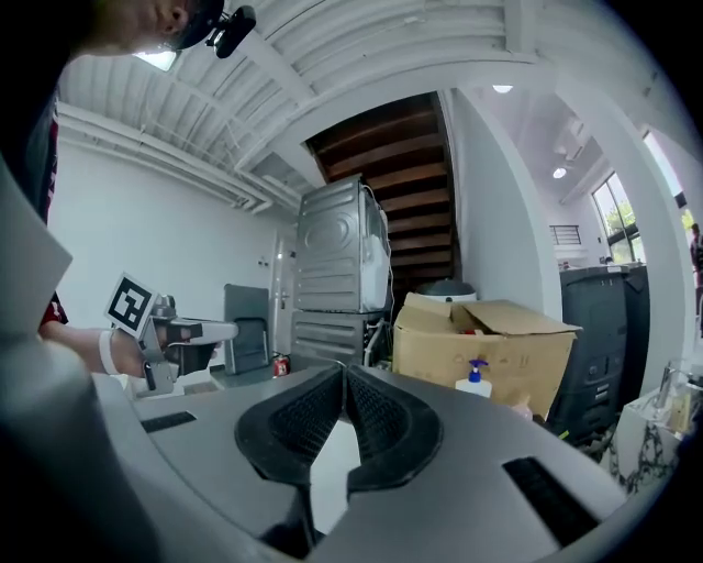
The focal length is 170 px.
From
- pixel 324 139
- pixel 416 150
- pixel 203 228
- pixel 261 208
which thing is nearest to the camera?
pixel 416 150

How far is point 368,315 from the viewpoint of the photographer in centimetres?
84.2

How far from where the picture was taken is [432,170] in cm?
133.9

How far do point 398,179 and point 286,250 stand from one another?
1.976 metres

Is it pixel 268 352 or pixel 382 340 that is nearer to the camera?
pixel 382 340

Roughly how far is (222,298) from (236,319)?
0.320 metres

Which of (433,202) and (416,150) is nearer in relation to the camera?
(416,150)

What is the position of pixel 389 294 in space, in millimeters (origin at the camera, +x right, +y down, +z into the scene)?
(253, 88, 1093)

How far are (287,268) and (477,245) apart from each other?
2.560 m

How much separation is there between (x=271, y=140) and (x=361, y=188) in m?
1.079

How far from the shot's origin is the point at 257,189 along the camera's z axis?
5.665 feet

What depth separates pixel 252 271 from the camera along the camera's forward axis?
2.125m

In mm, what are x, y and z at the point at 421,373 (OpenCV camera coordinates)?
(201, 266, 423)

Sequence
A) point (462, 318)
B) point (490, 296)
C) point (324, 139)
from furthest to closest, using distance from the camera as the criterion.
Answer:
1. point (324, 139)
2. point (490, 296)
3. point (462, 318)

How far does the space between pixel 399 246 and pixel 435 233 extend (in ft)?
1.584

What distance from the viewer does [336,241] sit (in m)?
0.937

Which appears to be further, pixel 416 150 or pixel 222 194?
pixel 222 194

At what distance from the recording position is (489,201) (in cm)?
86.9

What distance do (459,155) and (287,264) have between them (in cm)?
269.2

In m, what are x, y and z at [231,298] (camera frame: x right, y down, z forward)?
(-1.451, 0.210, 1.741)

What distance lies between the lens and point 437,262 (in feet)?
6.845

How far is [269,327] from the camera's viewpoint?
2263 mm

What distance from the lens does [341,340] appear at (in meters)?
0.848
